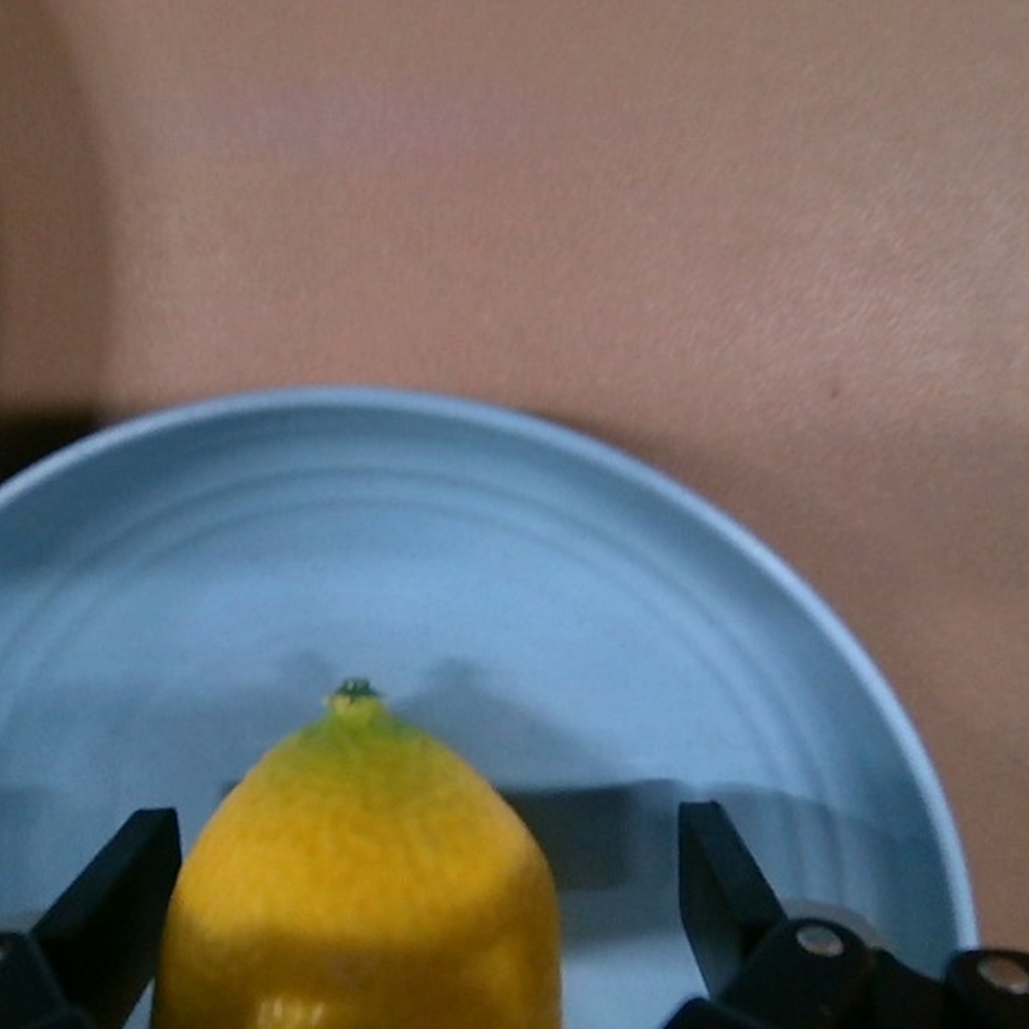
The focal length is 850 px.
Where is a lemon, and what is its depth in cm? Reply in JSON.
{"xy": [363, 888], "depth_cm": 10.7}
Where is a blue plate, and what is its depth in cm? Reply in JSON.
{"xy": [149, 608], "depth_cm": 15.1}
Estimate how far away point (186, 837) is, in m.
0.161
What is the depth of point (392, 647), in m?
0.152
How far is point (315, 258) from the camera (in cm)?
15.0
